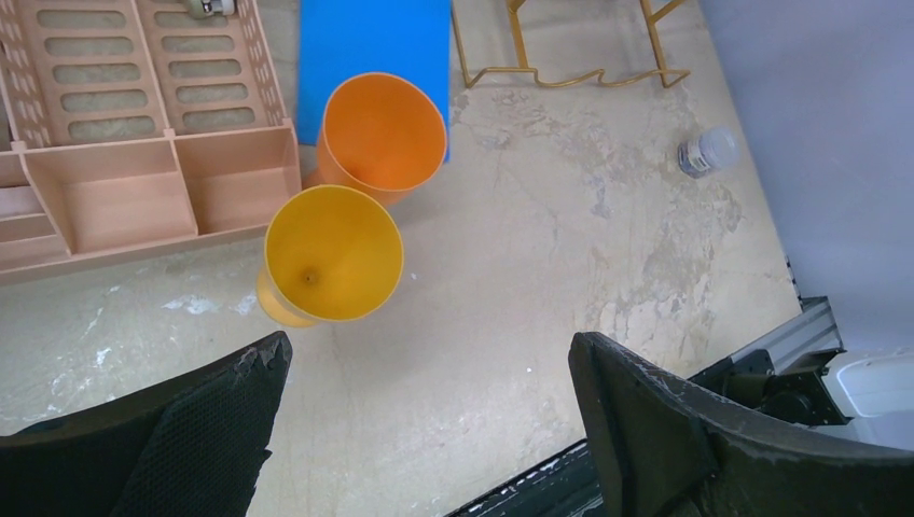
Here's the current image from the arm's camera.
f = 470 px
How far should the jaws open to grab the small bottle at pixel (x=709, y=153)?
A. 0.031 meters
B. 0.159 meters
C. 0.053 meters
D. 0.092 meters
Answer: C
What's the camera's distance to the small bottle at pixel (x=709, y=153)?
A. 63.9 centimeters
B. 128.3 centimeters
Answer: A
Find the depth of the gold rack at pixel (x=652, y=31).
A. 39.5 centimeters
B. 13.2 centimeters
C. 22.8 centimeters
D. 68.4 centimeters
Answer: D
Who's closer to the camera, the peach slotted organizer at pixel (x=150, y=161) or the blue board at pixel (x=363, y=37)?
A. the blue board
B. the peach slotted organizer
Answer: B
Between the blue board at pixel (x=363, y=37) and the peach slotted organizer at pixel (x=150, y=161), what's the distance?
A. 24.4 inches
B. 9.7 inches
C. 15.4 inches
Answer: B
